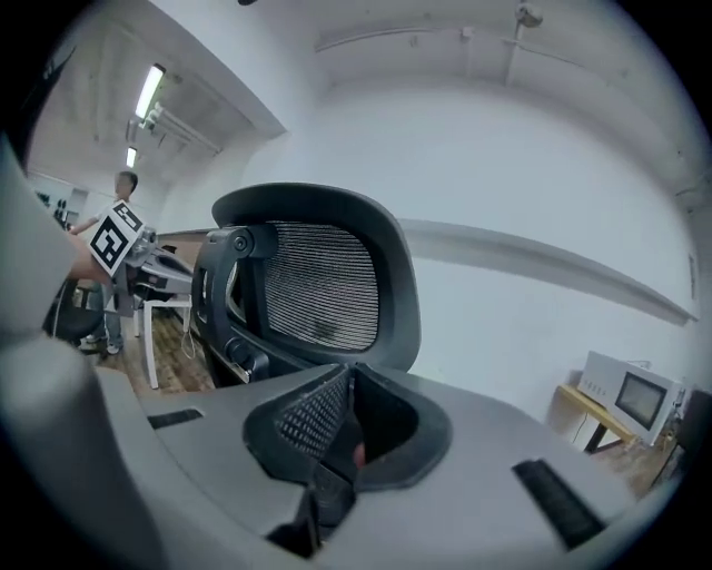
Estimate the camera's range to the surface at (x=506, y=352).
Around 72.2 cm

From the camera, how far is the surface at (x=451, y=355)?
Around 82.8 cm

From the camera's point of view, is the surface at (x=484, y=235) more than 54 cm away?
Yep

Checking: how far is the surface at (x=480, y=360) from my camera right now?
Around 77.2 cm

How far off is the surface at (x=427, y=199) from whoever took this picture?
Around 80.8 cm

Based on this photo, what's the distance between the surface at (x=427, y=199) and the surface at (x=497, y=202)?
Around 38.8 cm

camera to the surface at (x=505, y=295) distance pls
Around 75.7 cm

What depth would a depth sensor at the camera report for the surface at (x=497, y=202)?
Around 68.5 cm

